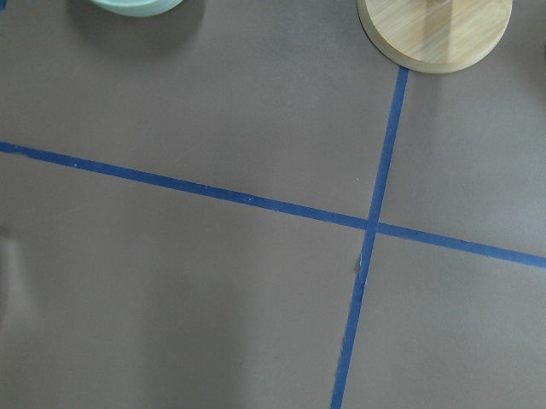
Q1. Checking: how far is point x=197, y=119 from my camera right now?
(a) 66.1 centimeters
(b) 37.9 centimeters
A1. (b)

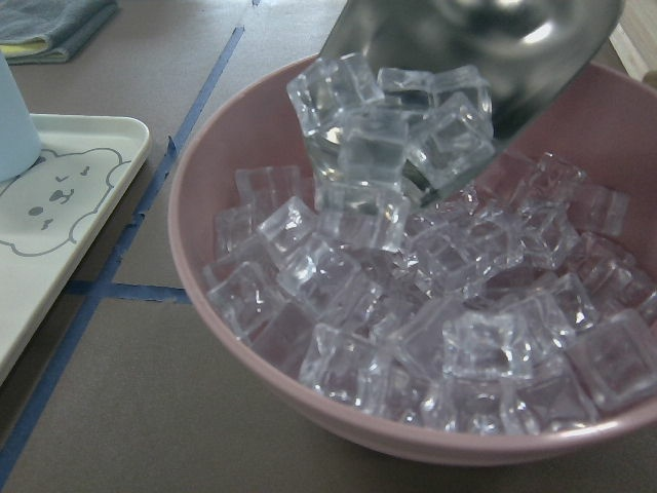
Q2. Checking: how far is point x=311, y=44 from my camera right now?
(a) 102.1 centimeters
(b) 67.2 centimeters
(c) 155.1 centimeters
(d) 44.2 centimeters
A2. (d)

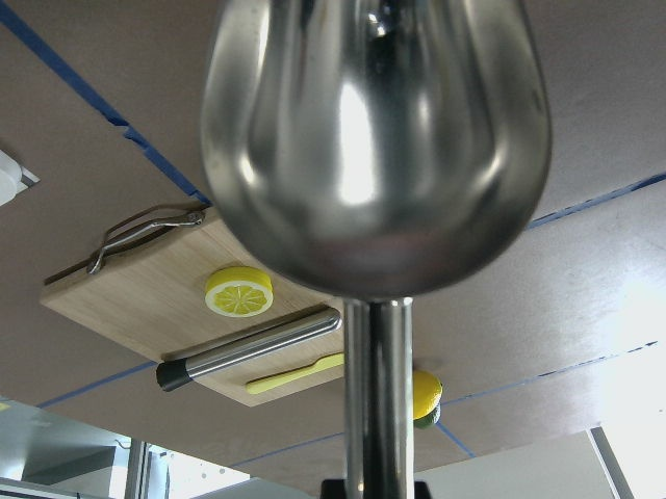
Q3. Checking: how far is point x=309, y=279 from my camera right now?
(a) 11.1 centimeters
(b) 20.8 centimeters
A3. (a)

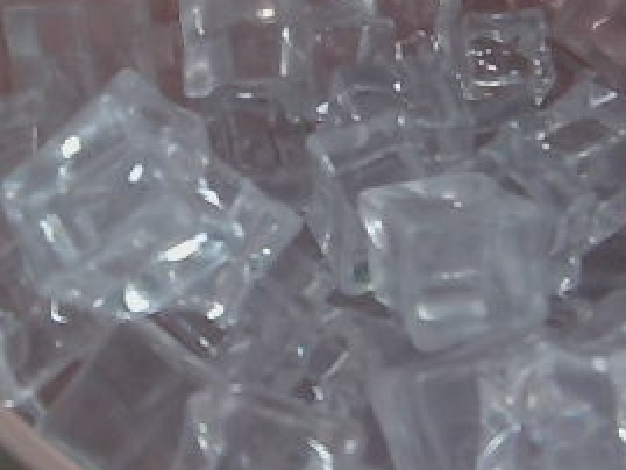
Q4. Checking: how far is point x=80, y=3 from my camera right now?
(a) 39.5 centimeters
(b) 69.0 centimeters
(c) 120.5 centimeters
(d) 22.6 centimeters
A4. (d)

